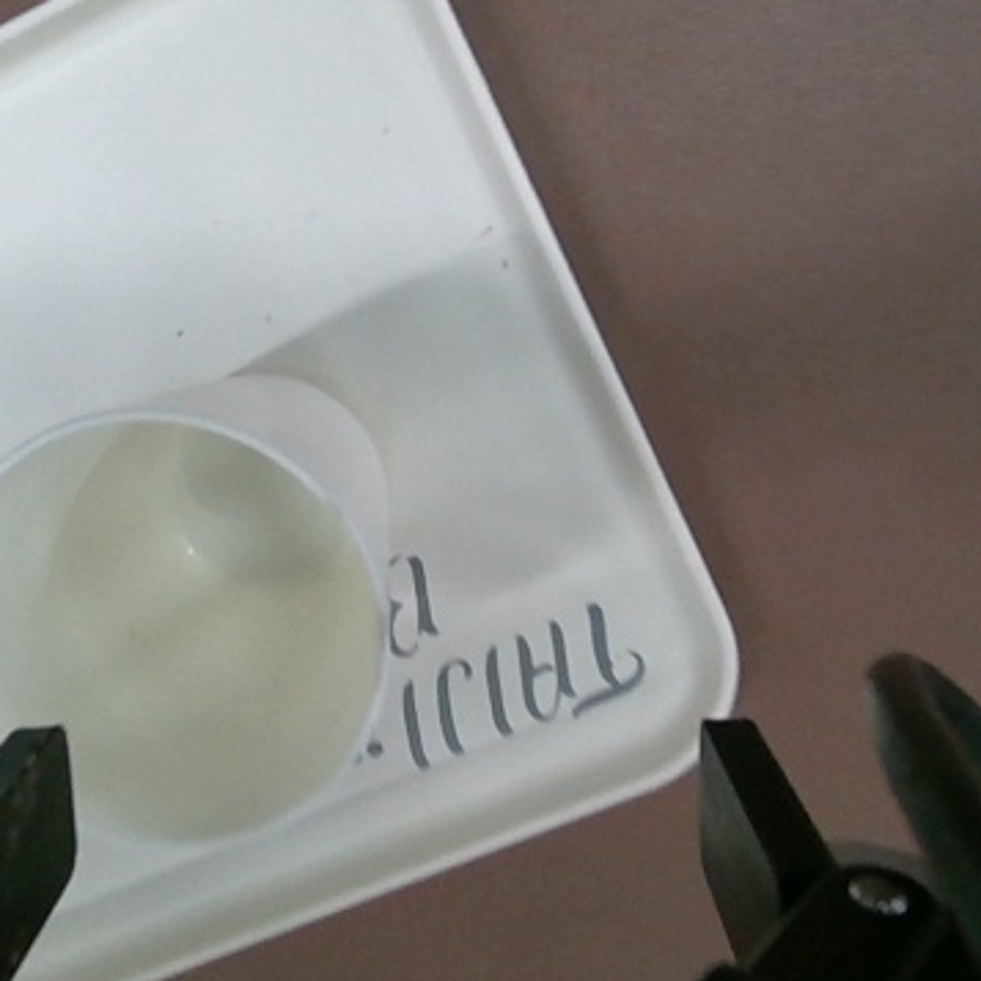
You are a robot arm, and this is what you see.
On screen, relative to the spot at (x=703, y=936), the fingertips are higher.
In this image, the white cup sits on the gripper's left.
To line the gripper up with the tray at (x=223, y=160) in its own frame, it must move 9.3 cm up.
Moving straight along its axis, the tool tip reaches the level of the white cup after 7.8 cm.
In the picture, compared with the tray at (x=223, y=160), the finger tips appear lower.
